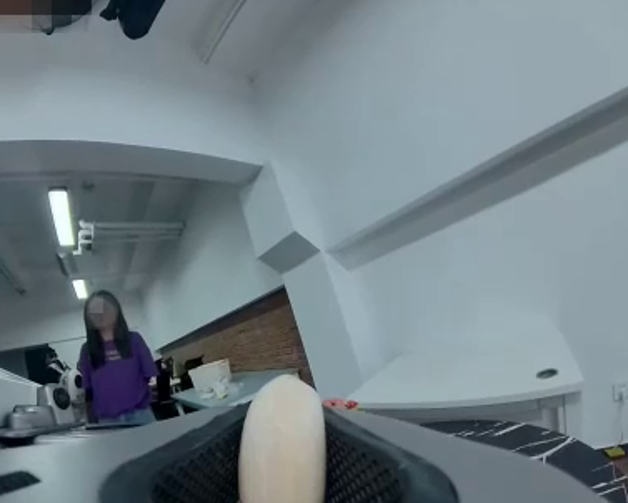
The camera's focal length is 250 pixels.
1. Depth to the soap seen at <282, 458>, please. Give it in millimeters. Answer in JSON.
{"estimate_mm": 70}
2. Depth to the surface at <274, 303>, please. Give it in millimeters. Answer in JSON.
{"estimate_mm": 2120}
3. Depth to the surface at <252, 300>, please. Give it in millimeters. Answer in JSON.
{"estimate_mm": 2124}
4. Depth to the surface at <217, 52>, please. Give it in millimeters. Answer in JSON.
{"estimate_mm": 1586}
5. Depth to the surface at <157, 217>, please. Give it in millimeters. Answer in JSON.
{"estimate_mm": 3121}
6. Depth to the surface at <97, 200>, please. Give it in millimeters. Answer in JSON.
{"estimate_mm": 2480}
